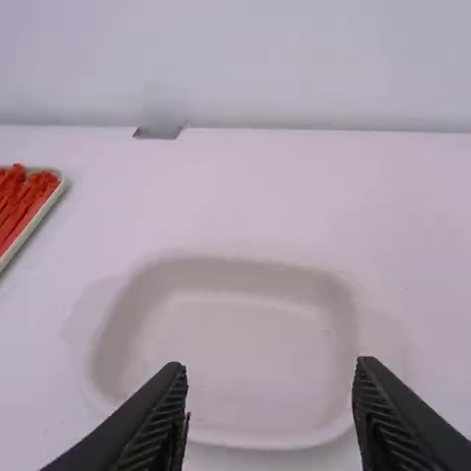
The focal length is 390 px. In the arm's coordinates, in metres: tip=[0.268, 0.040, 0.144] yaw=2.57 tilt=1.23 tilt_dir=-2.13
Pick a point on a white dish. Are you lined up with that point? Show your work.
White dish: at (247, 271)
Where the gripper would land if it went straight down: below the image
Error right in the image ~ -0.026 m
Error up in the image ~ 0.168 m
Image right, in the arm's axes = (cos(yaw), sin(yaw)) = (cos(2.57), sin(2.57)) = (-0.841, 0.541)
Image up, in the arm's axes = (-sin(yaw), cos(yaw)) = (-0.541, -0.841)
Move = error right * image right + error up * image up = -0.026 * (-0.841, 0.541) + 0.168 * (-0.541, -0.841) = (-0.069, -0.155) m
Goal = tip + move = (0.268, 0.040) + (-0.069, -0.155) = (0.199, -0.115) m
Distance to move = sqrt((-0.069)**2 + (-0.155)**2) = 0.170 m
Lined up (within 0.02 m)? 0.170 >= 0.02, so no
